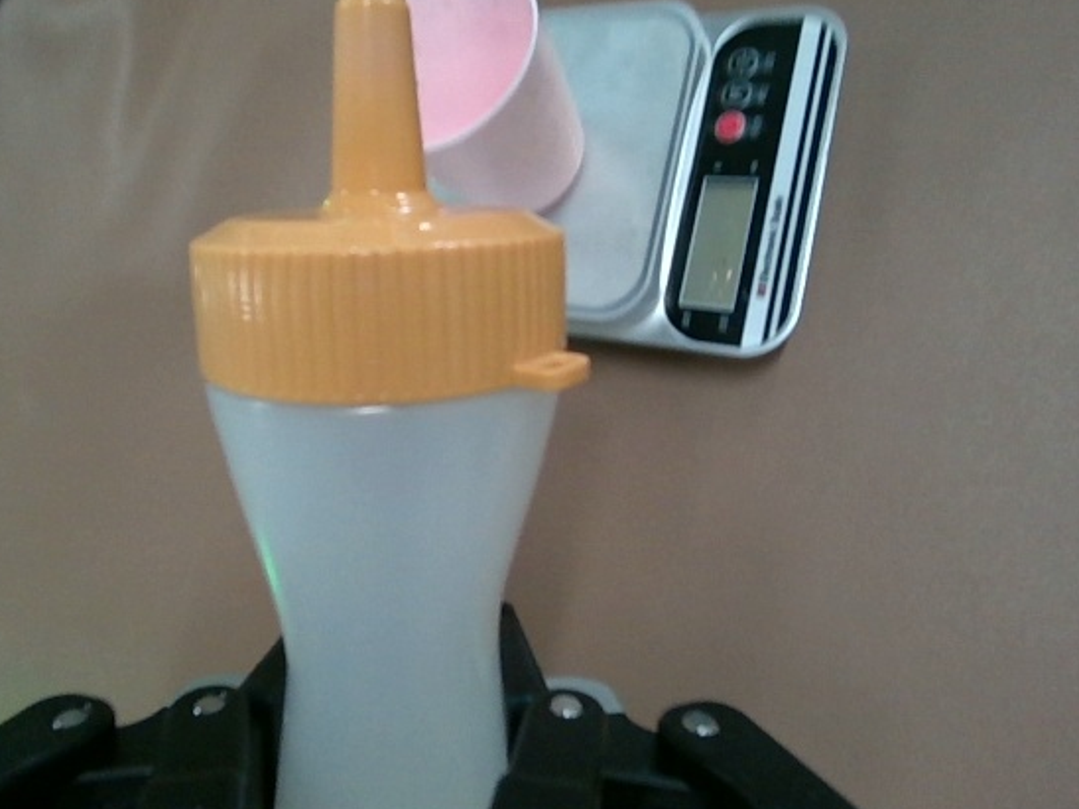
From end to end, how long is the scale located at 688,211?
Answer: Approximately 14 cm
